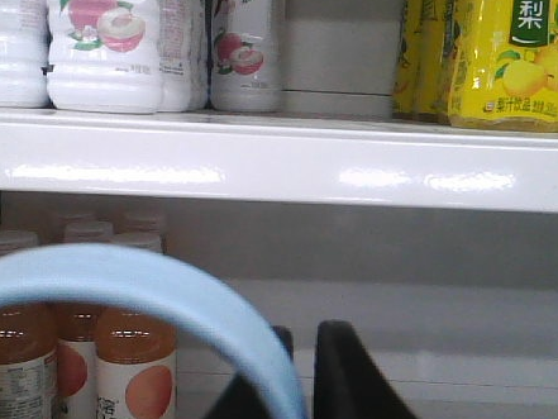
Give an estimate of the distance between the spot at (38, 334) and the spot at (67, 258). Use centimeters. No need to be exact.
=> 43 centimeters
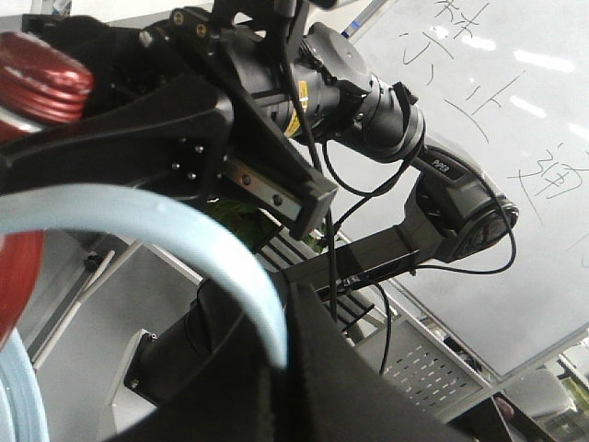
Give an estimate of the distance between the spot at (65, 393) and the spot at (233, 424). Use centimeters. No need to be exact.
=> 149 centimeters
